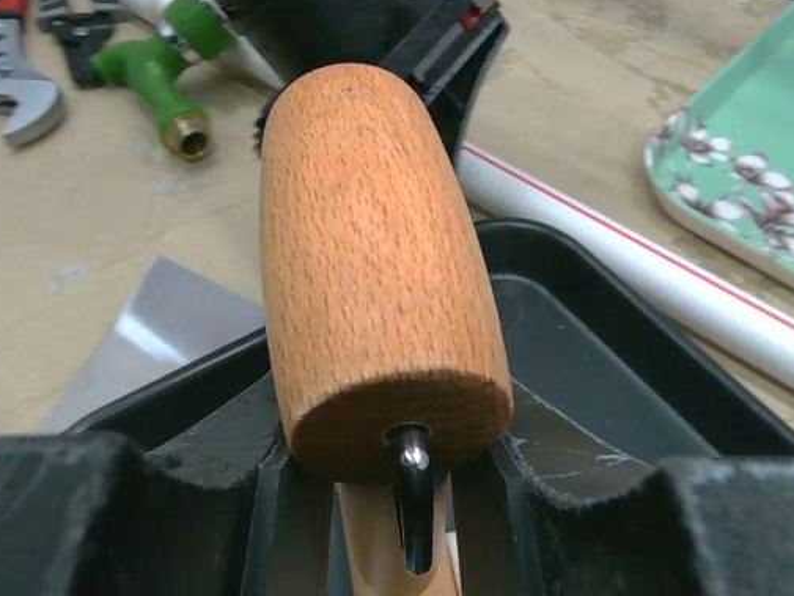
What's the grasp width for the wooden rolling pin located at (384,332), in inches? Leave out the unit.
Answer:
1.1
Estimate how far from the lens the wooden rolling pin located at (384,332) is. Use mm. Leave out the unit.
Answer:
76
